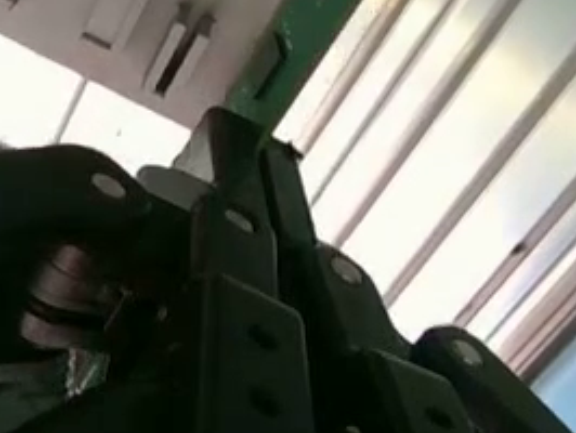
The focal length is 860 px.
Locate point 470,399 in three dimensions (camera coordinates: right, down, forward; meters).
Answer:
(0.025, 0.025, 0.120)

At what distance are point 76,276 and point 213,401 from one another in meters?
0.037

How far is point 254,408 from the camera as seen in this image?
84 mm

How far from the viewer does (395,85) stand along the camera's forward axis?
380 mm

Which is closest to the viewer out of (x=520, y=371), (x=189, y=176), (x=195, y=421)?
(x=195, y=421)

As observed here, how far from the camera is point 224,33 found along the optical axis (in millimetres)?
355

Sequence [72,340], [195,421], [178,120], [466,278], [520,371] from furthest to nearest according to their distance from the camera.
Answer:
[520,371], [466,278], [178,120], [72,340], [195,421]

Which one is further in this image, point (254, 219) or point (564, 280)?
point (564, 280)

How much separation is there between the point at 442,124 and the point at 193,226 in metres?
0.282

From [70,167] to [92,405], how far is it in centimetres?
4.2

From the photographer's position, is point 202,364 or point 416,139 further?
point 416,139

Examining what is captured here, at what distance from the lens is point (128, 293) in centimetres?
11.7

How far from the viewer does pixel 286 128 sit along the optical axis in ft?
1.276

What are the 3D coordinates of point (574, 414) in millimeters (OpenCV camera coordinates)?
(137, 96, 432)

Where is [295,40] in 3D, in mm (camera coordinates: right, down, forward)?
(1, -35, 174)

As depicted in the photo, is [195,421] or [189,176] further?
[189,176]

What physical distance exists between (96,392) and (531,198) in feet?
1.151

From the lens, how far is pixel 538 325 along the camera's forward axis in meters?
0.447

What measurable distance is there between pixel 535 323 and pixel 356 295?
13.41 inches

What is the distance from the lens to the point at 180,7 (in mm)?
348

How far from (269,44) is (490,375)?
0.085 meters

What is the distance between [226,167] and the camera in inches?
5.74

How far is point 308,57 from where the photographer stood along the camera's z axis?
0.550 ft
